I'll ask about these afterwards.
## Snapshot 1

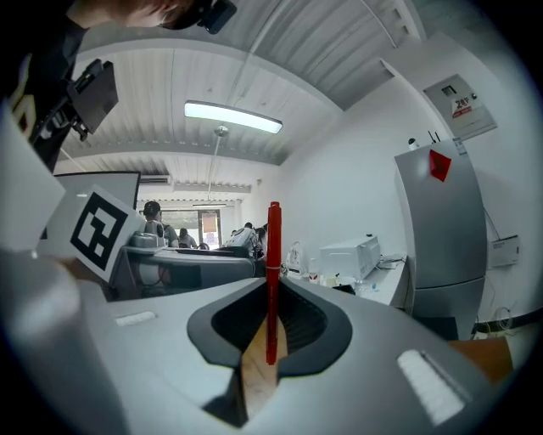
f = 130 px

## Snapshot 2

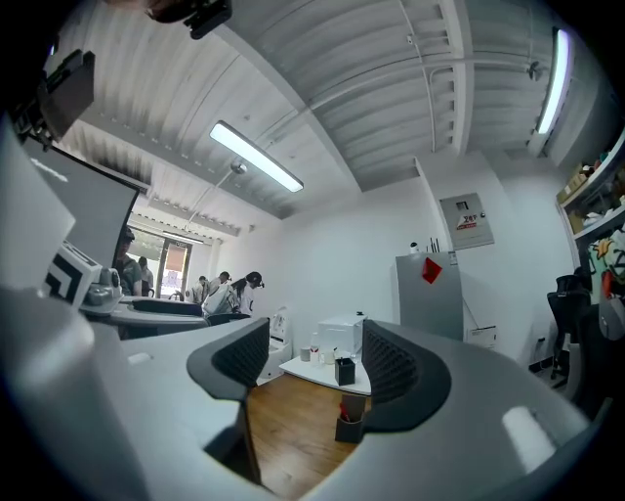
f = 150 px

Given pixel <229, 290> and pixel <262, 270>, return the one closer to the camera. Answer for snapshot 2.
pixel <229, 290>
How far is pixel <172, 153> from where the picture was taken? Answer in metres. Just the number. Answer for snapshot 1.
1.69
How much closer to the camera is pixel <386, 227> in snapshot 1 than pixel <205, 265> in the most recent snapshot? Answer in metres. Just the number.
3.07
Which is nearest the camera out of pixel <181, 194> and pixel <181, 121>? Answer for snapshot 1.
pixel <181, 121>
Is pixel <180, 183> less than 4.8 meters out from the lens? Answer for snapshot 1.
yes
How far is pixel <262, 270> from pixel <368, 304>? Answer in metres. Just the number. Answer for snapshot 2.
2.05
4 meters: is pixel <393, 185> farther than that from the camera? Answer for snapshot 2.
no
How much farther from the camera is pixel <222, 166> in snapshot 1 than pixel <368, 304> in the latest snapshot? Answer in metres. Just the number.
1.14
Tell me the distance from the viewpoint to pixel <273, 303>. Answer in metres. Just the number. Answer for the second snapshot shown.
2.40
